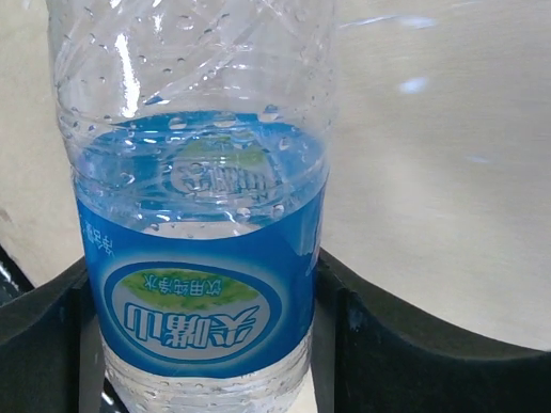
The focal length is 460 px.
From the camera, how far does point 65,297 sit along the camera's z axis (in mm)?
93

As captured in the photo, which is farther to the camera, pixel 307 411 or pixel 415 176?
pixel 307 411

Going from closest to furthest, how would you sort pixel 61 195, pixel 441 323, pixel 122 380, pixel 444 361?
pixel 444 361 → pixel 441 323 → pixel 122 380 → pixel 61 195

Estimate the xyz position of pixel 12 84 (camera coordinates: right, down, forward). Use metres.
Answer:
(-0.126, -0.059, 0.206)

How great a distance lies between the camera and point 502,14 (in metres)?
0.163

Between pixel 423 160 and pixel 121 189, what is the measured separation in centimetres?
13.2

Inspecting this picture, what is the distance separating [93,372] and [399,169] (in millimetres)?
137

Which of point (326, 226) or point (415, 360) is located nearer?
point (415, 360)

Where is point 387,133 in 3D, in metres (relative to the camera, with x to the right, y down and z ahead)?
(0.042, -0.028, 0.186)

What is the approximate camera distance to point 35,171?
8.83 inches

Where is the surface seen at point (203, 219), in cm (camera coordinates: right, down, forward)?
(-1.5, 0.3, 9.1)

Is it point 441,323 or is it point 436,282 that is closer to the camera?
point 441,323

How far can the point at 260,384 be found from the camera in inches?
4.39

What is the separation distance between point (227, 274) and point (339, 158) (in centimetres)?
11.0

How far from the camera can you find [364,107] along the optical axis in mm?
183

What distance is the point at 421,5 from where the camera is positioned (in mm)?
166

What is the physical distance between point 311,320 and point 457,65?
4.33 inches

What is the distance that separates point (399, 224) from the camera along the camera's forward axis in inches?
7.92

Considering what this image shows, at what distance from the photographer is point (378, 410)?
77 mm

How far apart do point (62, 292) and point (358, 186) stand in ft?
0.436

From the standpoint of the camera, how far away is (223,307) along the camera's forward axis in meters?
0.097

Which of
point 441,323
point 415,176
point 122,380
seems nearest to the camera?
point 441,323

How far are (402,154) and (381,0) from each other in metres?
0.057
